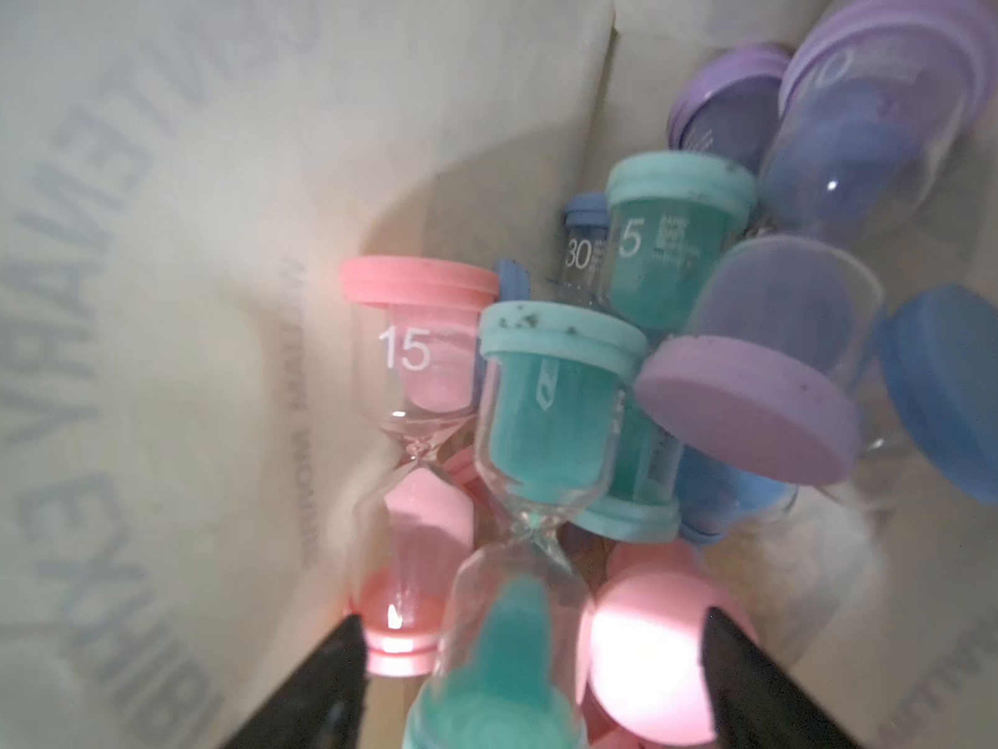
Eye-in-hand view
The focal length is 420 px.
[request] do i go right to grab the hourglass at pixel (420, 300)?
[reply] no
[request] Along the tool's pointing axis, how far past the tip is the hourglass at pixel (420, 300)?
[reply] approximately 4.0cm
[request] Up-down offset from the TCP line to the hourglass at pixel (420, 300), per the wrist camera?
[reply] 5.8cm up
